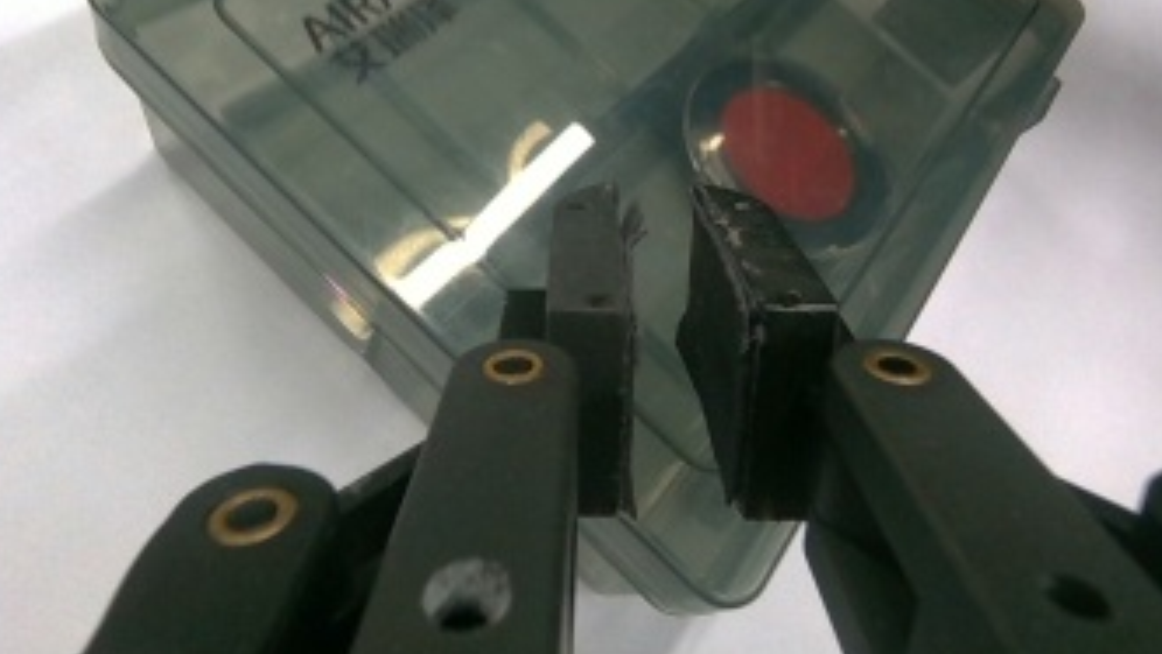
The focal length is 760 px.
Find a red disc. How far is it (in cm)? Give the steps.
Position in the image: (785, 148)
Endpoints: (728, 102), (847, 204)
Size in pixels = √((847 - 728)² + (204 - 102)²) = 157 px
Physical size ≈ 4.1 cm
Depth = focal length · physical size / size in pixels = 760 · 4.1 / 157 = 19.8 cm
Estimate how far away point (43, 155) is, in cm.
14.6
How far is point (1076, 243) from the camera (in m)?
0.233
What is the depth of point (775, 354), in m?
0.078
